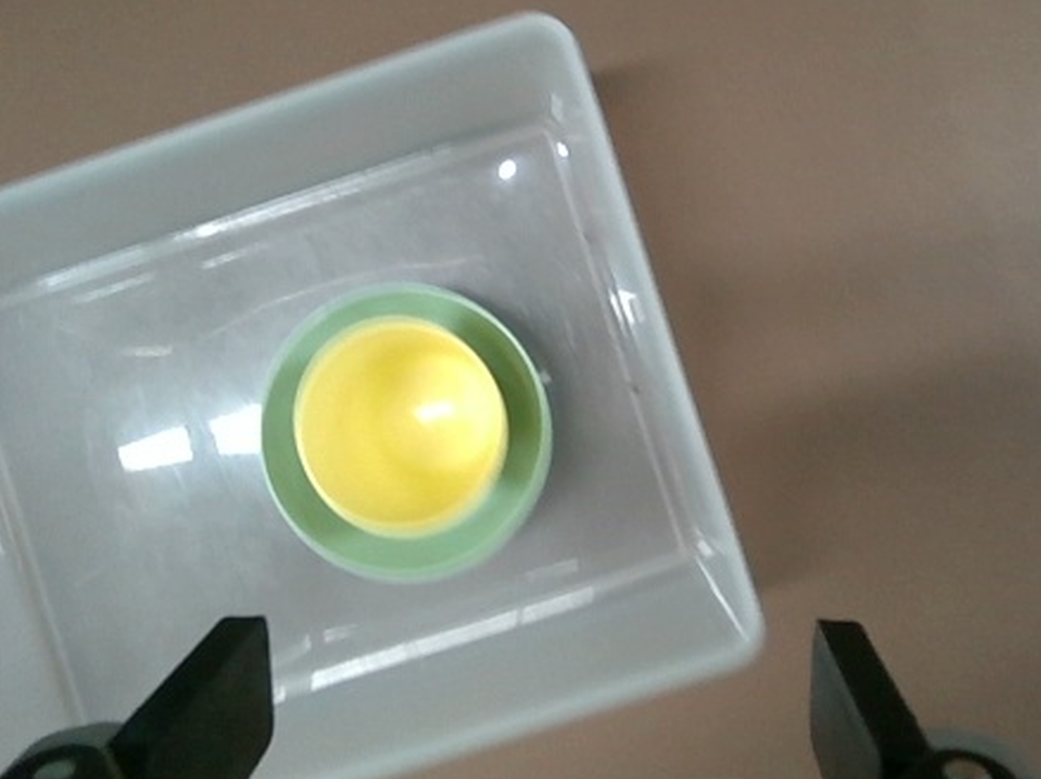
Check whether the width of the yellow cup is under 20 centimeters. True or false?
true

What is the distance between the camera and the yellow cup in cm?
36.3 centimeters

